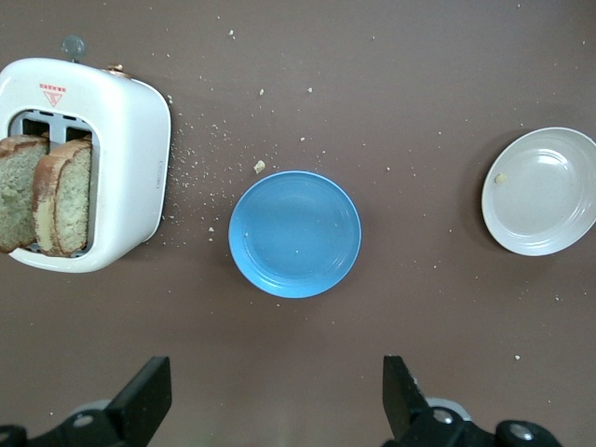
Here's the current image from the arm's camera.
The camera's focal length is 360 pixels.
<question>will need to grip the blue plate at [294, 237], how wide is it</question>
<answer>The width across the blue plate at [294, 237] works out to 197 millimetres.</answer>
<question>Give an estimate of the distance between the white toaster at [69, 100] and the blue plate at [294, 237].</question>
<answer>The 3D distance between the white toaster at [69, 100] and the blue plate at [294, 237] comes to 336 millimetres.</answer>
